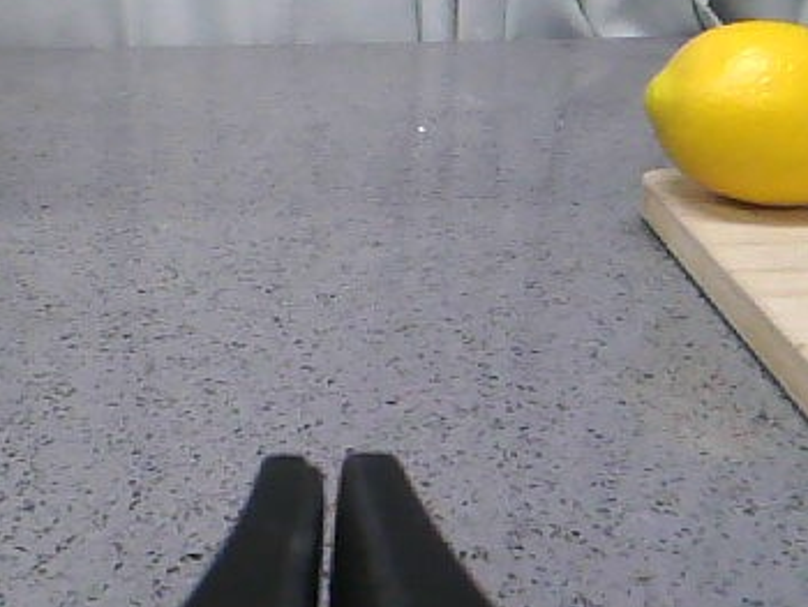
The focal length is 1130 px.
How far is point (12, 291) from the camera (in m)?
0.397
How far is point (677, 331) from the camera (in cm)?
36.1
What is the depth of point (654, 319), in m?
0.368
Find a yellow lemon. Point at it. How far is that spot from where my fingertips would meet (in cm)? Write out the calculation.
Where the fingertips would meet: pixel (327, 535), depth ≈ 11.6 cm
Yellow lemon: pixel (779, 114), depth ≈ 37.5 cm
Forward = object depth - fingertip depth = 37.5 - 11.6 = 25.9 cm
Right of the fingertips ≈ 14.7 cm
Down from the fingertips ≈ -6.5 cm
Distance = sqrt(forward^2 + right^2 + down^2) = sqrt(25.9^2 + 14.7^2 + (-6.5)^2) = 30.5 cm
